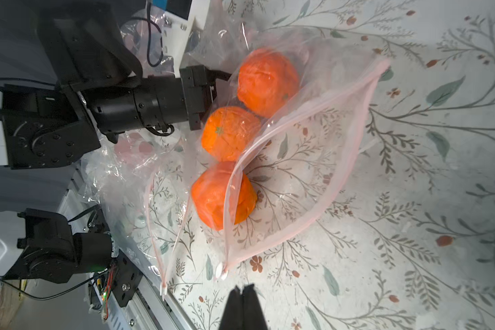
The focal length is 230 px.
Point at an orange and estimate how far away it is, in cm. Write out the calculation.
Pixel: (267, 77)
Edges: (242, 102), (288, 59)
Apparent size = √((288 − 242)² + (102 − 59)²) = 63 px
Actual size ≈ 6.7 cm
Distance from the camera = focal length × actual size ÷ apparent size = 230 × 6.7 ÷ 63 = 24.5 cm
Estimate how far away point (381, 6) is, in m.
0.256
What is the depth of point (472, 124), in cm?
19.1
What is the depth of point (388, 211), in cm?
20.9
